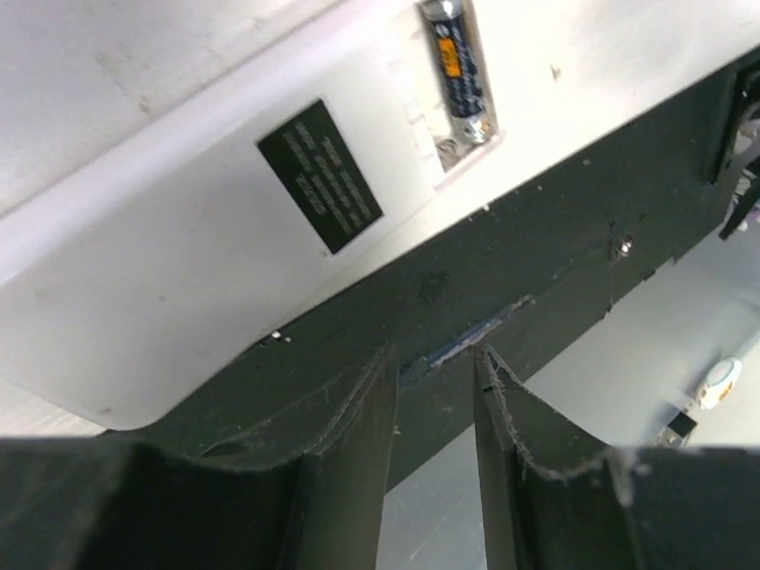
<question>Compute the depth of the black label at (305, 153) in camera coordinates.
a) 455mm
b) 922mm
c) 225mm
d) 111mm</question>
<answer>d) 111mm</answer>
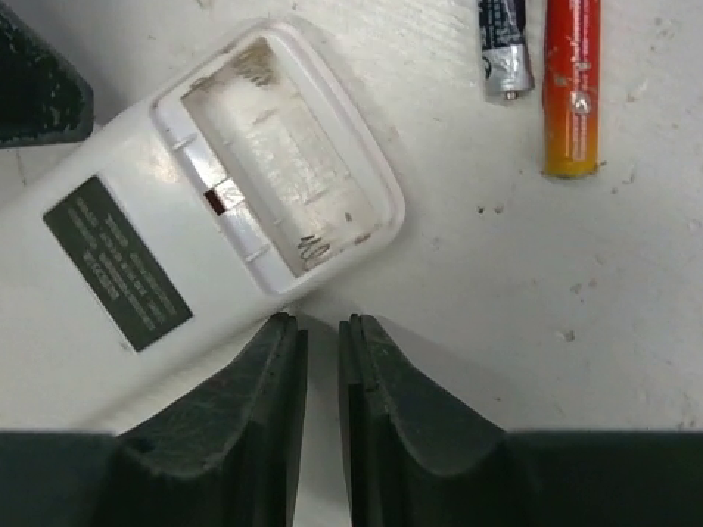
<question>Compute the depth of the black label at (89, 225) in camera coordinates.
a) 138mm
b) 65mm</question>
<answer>a) 138mm</answer>
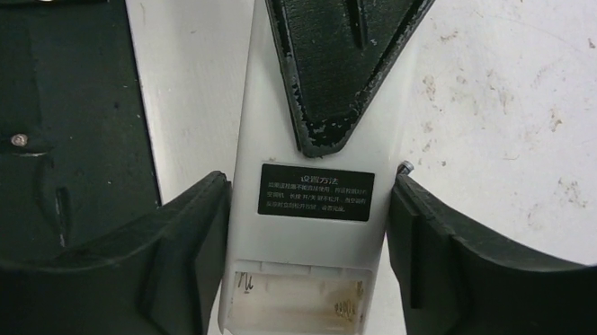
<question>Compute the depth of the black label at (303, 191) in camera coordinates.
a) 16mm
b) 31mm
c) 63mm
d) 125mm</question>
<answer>d) 125mm</answer>
